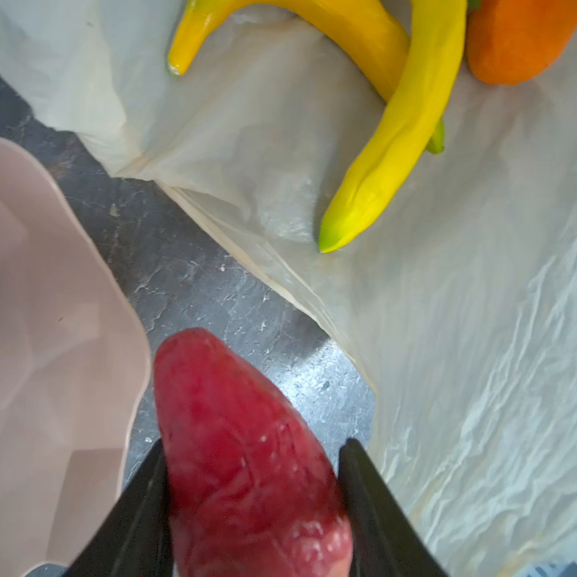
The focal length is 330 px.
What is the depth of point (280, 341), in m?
0.236
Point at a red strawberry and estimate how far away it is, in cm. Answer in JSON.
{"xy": [257, 506], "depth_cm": 6.8}
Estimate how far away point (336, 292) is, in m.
0.238
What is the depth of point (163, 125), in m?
0.213
